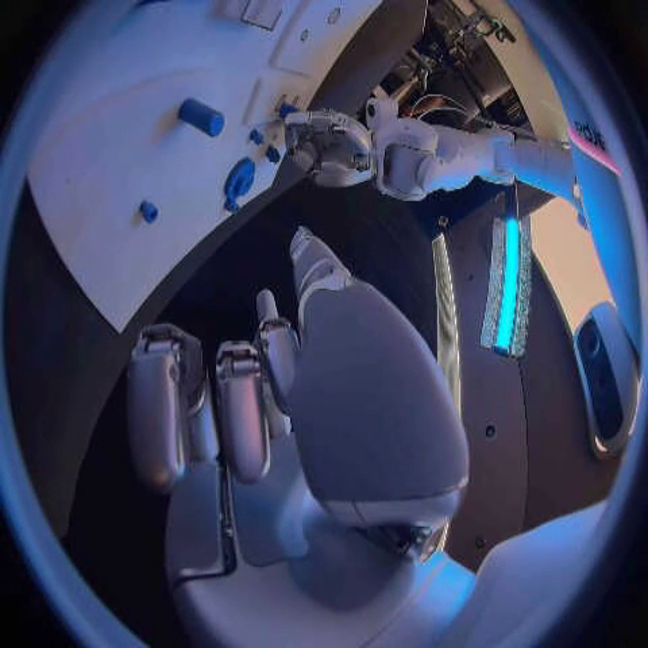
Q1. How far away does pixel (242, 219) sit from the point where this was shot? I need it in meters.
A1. ~0.400 m.

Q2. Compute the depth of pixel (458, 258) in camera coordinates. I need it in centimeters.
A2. ~186.2 cm.

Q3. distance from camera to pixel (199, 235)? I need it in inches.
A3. ~9.5 in.

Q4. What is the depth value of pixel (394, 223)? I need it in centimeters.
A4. ~170.0 cm.

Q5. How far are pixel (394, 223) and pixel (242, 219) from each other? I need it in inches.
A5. ~69.0 in.

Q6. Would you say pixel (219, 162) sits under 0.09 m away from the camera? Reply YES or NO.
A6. NO.

